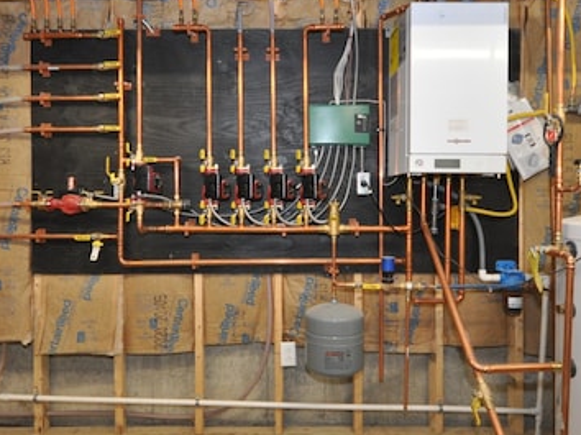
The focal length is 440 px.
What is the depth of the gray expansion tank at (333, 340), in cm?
208.2
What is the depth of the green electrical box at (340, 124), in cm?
237.1
